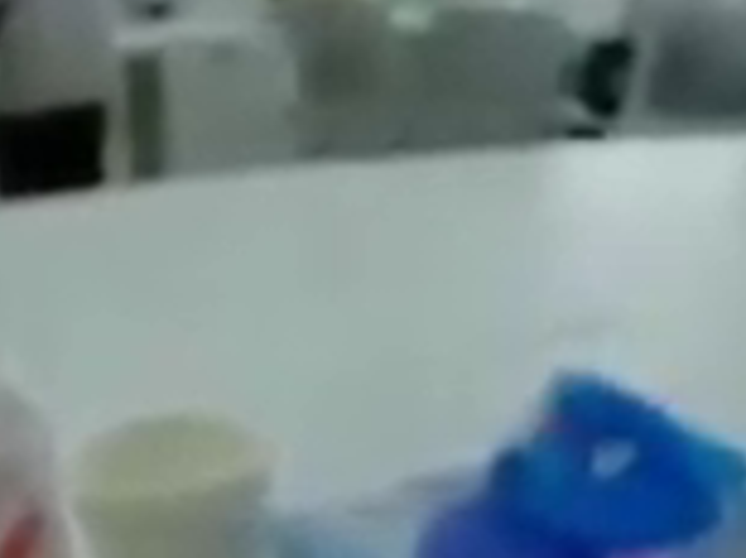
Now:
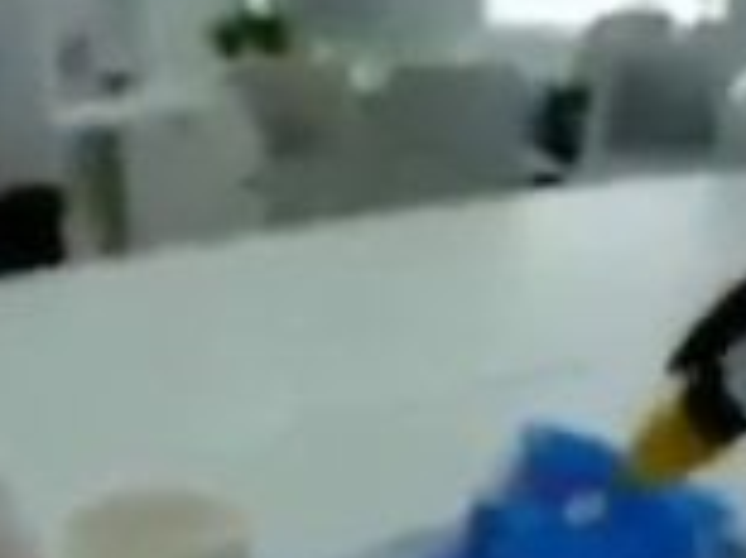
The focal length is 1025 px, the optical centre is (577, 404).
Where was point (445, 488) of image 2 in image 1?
[471, 432]
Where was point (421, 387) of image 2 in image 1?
[451, 329]
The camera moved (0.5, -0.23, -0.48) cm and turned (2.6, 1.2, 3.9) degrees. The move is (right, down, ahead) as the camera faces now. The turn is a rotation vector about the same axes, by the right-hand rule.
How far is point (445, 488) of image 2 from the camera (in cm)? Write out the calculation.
In image 1: (471, 432)
Lens distortion: small
Without the rotation = (471, 432) rotated by (-2.6, -1.2, -3.9) degrees = (453, 487)
Disparity in x = 453 - 445 = 8 px, too small to triangulate
Depth ≈ 56.6 cm
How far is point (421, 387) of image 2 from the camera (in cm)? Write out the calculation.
In image 1: (451, 329)
Lens distortion: small
Without the rotation = (451, 329) rotated by (-2.6, -1.2, -3.9) degrees = (426, 385)
Disparity in x = 426 - 421 = 5 px, too small to triangulate
Depth ≈ 71.3 cm
